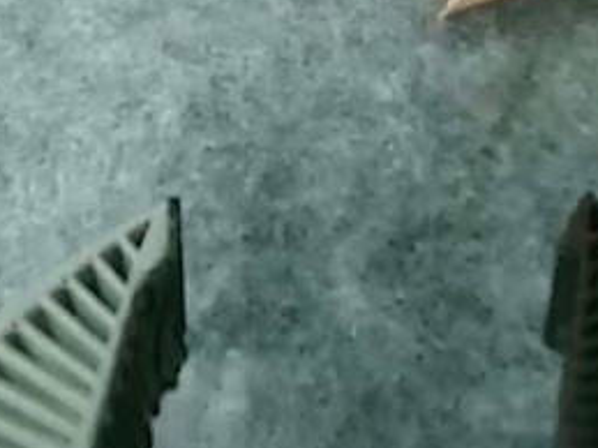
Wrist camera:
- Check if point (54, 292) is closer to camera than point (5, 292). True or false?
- true
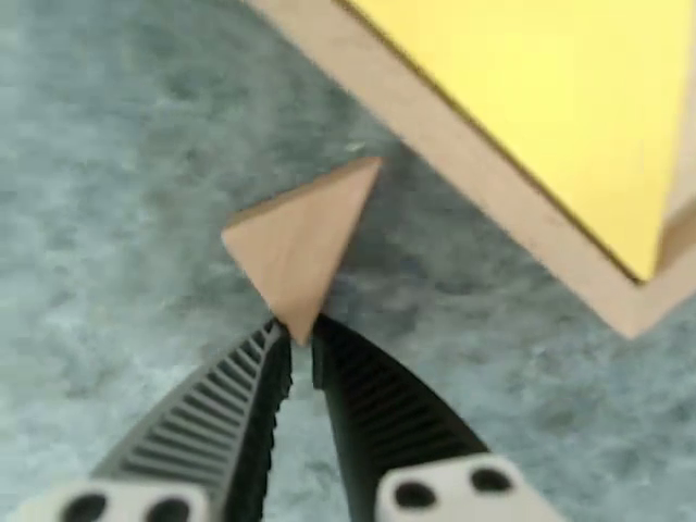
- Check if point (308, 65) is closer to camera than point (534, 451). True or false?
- true
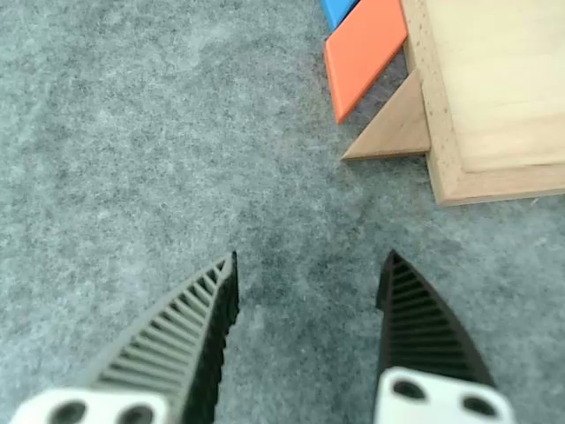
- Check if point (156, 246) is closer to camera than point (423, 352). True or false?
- false
